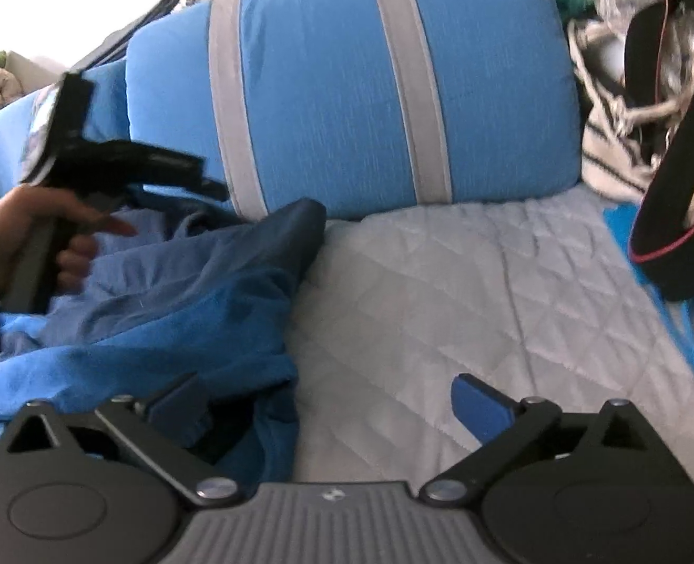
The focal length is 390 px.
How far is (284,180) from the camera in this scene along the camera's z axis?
0.432 metres

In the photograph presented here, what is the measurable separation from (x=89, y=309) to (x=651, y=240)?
1.713 feet

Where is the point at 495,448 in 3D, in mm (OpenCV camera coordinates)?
(29, 33, 68)

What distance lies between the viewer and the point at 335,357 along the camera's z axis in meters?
0.288

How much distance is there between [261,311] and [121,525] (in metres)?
0.243

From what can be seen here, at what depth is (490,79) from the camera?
1.134 ft

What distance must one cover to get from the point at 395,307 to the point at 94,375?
24.8 cm

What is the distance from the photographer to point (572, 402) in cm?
20.5

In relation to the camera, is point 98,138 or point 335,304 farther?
point 98,138

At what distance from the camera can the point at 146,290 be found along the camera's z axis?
0.376 meters

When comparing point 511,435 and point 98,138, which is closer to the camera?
point 511,435

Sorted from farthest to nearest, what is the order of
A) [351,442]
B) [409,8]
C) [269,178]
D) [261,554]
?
[269,178]
[409,8]
[351,442]
[261,554]

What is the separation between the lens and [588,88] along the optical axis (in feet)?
1.006

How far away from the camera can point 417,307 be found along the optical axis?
11.90 inches

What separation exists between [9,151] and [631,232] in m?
0.879

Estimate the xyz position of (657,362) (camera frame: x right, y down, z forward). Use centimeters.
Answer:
(21.9, 5.6, 20.4)

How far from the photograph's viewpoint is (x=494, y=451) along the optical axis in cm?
6.7

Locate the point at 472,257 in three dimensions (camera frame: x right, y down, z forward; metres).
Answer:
(0.110, -0.022, 0.328)

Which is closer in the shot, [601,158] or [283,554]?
[283,554]

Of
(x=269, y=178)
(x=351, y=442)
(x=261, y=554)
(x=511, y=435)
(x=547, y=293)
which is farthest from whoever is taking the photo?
(x=269, y=178)

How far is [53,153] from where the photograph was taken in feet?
0.669

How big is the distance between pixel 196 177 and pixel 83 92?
0.392 ft
